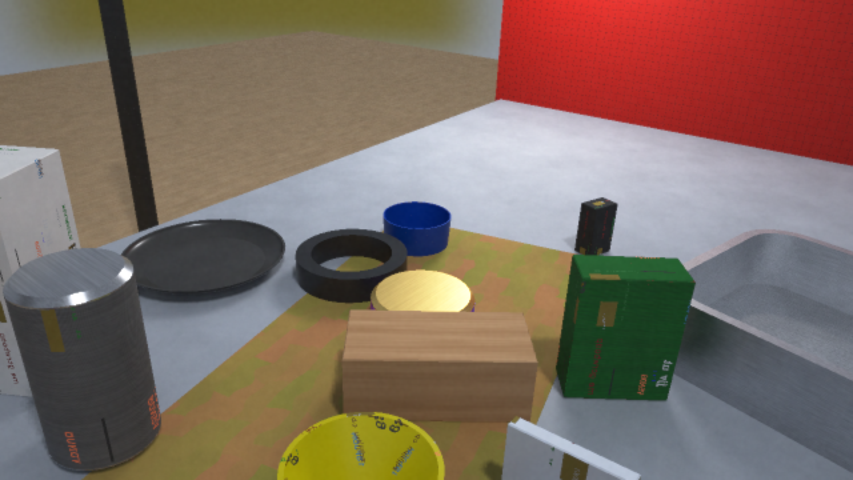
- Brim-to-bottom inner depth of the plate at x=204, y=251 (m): 0.01
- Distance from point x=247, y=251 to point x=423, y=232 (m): 0.18
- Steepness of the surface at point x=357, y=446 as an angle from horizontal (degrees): 53
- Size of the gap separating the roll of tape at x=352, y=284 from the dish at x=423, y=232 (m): 0.01
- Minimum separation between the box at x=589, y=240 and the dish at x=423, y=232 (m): 0.13
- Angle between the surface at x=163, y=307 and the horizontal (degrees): 0
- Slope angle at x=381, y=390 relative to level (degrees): 90
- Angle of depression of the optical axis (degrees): 26
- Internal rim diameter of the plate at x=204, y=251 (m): 0.15
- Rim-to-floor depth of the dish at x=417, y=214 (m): 0.03
